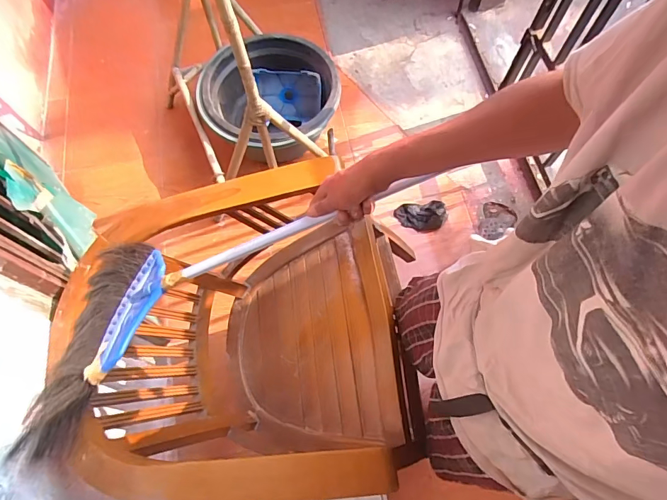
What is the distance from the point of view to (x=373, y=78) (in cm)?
211.9

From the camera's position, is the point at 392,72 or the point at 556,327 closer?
the point at 556,327

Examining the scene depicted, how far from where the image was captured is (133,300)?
2.562 ft

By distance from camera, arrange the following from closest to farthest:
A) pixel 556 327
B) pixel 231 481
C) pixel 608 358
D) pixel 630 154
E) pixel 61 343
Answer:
pixel 630 154, pixel 608 358, pixel 556 327, pixel 231 481, pixel 61 343

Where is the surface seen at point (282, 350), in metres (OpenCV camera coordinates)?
(-0.130, 0.255, 1.059)

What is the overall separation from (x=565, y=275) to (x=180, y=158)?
1977 mm

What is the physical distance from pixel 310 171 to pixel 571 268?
2.061ft

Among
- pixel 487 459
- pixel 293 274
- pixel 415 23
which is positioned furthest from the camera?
pixel 415 23

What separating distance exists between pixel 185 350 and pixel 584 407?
0.876 metres

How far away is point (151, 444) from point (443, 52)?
215.0 centimetres

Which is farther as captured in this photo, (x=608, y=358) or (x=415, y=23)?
(x=415, y=23)

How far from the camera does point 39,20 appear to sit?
214.0cm

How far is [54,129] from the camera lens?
1.986 metres

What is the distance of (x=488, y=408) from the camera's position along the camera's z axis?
0.483 metres

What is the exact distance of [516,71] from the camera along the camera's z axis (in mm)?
1765

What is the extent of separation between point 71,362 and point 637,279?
83.9 cm

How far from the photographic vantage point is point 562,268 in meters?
0.316

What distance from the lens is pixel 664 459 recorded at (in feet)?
0.870

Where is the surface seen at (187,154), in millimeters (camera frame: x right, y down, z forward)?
(-658, -432, 1886)

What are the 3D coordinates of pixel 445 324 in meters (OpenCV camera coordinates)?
(0.162, 0.108, 0.608)

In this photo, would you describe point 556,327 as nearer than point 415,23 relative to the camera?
Yes

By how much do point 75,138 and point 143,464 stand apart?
1.797m

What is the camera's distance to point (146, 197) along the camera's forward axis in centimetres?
181.5
